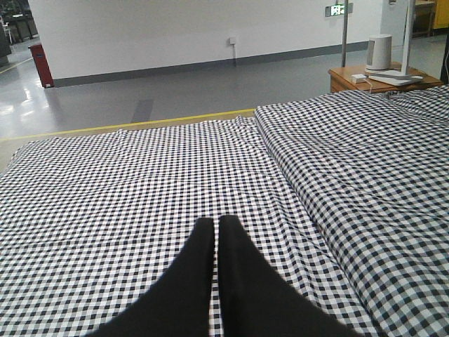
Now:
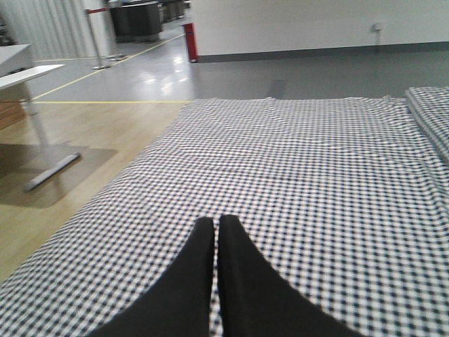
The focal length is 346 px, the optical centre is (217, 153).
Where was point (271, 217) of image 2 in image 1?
[108, 308]
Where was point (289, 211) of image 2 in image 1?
[132, 292]
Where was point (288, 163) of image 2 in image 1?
[136, 217]
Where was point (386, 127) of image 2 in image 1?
[238, 152]
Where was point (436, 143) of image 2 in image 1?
[283, 167]
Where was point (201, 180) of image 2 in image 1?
[18, 266]
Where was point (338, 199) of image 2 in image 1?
hidden
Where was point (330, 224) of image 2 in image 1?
hidden
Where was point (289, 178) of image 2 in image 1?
[135, 240]
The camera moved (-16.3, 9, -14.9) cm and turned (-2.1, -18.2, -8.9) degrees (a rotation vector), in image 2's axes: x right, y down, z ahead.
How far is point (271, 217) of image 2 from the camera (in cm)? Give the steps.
Same point in image 1: (108, 308)
Lens distortion: small
Without the rotation = (108, 308) rotated by (2.1, 18.2, 8.9) degrees = (202, 276)
Shift in x = 202 − 271 = -69 px
Pixels from centre = 202 − 217 = -15 px
Depth = (focal length × move right − pixels from centre × move ahead) ÷ shift = (346 × (-16.3) − (-15) × (-14.9)) ÷ (-69) = (-5639.8 − 223.5) ÷ (-69) = -5863.3 ÷ (-69) = 85.0 cm
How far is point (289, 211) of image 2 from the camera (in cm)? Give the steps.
Same point in image 1: (132, 292)
Lens distortion: small
Without the rotation = (132, 292) rotated by (2.1, 18.2, 8.9) degrees = (225, 267)
Shift in x = 225 − 289 = -64 px
Pixels from centre = 225 − 217 = 8 px
Depth = (focal length × move right − pixels from centre × move ahead) ÷ shift = (346 × (-16.3) − 8 × (-14.9)) ÷ (-64) = (-5639.8 − (-119.2)) ÷ (-64) = -5520.6 ÷ (-64) = 86.3 cm
